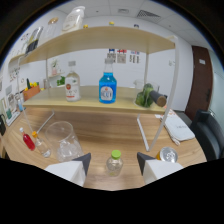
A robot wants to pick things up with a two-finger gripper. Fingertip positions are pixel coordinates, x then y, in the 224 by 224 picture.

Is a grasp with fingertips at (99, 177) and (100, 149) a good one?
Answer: No

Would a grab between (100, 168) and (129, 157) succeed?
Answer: Yes

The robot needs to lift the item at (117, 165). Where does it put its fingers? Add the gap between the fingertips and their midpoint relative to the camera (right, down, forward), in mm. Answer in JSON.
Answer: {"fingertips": [[109, 152], [120, 174]], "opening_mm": 57, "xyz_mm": [5, 99, 152]}

